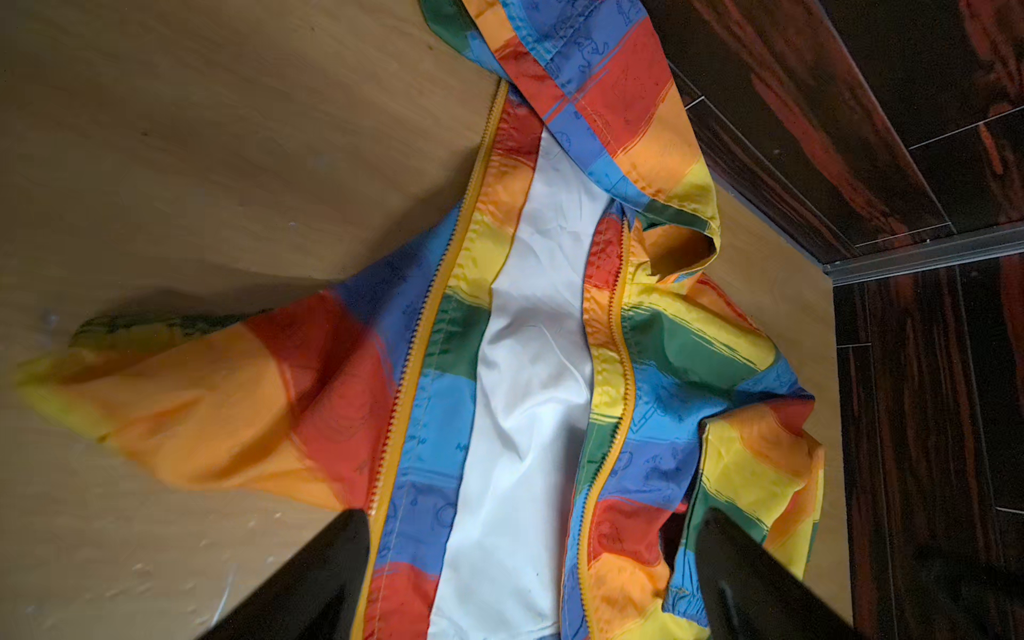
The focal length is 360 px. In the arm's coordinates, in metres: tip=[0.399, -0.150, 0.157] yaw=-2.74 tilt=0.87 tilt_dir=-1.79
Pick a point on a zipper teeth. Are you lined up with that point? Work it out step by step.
Zipper teeth: pixel (499, 103)
Spot straight below the gripper: (392, 468)
Offset right in the picture: about 0.068 m
Offset up in the picture: about 0.254 m
Picture right, in the arm's axes = (cos(yaw), sin(yaw)) = (cos(-2.74), sin(-2.74)) = (-0.920, -0.391)
Picture up, in the arm's axes = (-sin(yaw), cos(yaw)) = (0.391, -0.920)
Move = offset right * picture right + offset up * picture up = 0.068 * (-0.920, -0.391) + 0.254 * (0.391, -0.920) = (0.037, -0.260) m
Goal = tip + move = (0.399, -0.150) + (0.037, -0.260) = (0.436, -0.410) m
Length of the move = sqrt(0.037^2 + (-0.260)^2) = 0.263 m
Lined up (within 0.02 m)? 0.263 >= 0.02, so no
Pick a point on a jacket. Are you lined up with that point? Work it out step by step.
Jacket: pixel (528, 392)
Spot straight below the gripper: (392, 468)
Offset right in the picture: about 0.085 m
Offset up in the picture: about 0.039 m
Picture right, in the arm's axes = (cos(yaw), sin(yaw)) = (cos(-2.74), sin(-2.74)) = (-0.920, -0.391)
Picture up, in the arm's axes = (-sin(yaw), cos(yaw)) = (0.391, -0.920)
Move = offset right * picture right + offset up * picture up = 0.085 * (-0.920, -0.391) + 0.039 * (0.391, -0.920) = (-0.063, -0.069) m
Goal = tip + move = (0.399, -0.150) + (-0.063, -0.069) = (0.336, -0.219) m
Length of the move = sqrt((-0.063)^2 + (-0.069)^2) = 0.093 m
Lined up (within 0.02 m)? 0.093 >= 0.02, so no
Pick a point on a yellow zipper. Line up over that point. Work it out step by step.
Yellow zipper: pixel (435, 292)
Spot straight below the gripper: (392, 468)
Offset right in the picture: about 0.019 m
Offset up in the picture: about 0.096 m
Picture right, in the arm's axes = (cos(yaw), sin(yaw)) = (cos(-2.74), sin(-2.74)) = (-0.920, -0.391)
Picture up, in the arm's axes = (-sin(yaw), cos(yaw)) = (0.391, -0.920)
Move = offset right * picture right + offset up * picture up = 0.019 * (-0.920, -0.391) + 0.096 * (0.391, -0.920) = (0.020, -0.096) m
Goal = tip + move = (0.399, -0.150) + (0.020, -0.096) = (0.419, -0.246) m
Length of the move = sqrt(0.020^2 + (-0.096)^2) = 0.098 m
Lined up already (within 0.02 m)? 0.098 >= 0.02, so no
